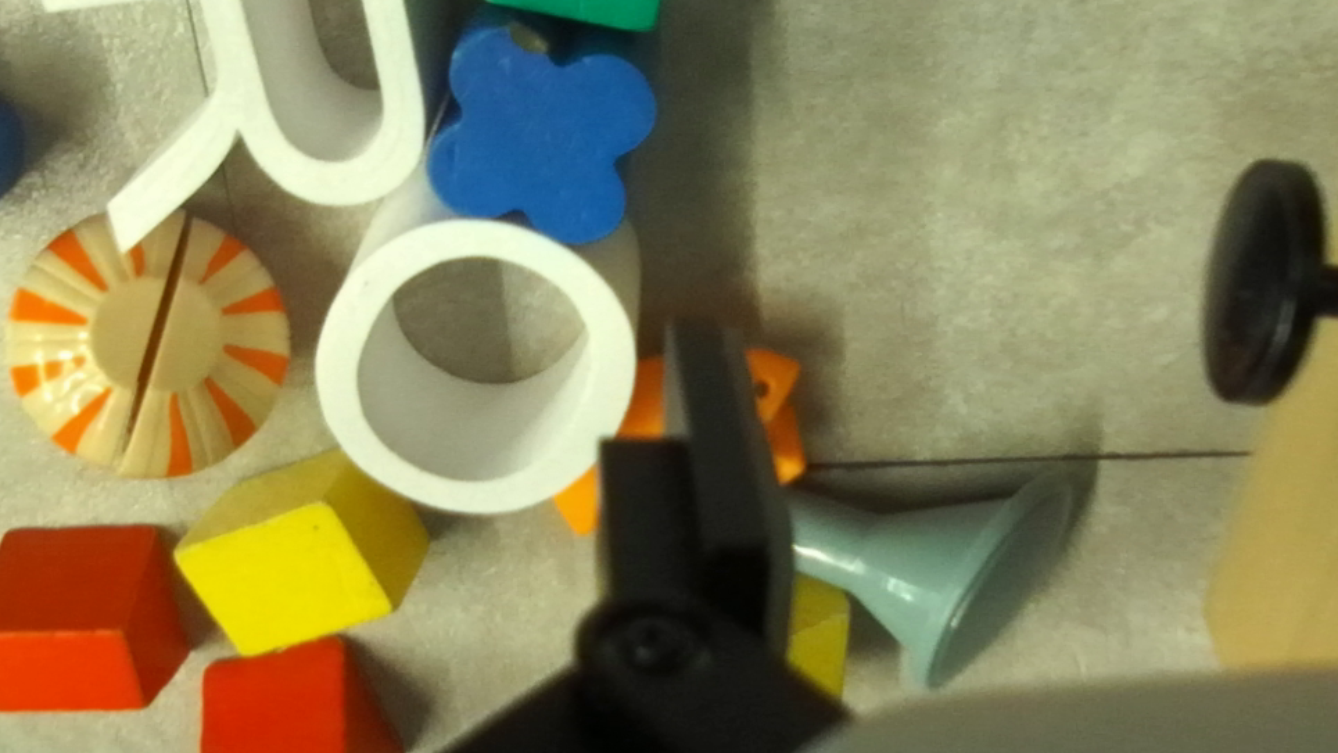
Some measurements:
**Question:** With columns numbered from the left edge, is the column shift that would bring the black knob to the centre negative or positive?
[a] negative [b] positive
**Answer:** a

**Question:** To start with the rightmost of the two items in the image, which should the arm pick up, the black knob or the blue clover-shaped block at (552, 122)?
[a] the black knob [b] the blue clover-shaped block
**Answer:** a

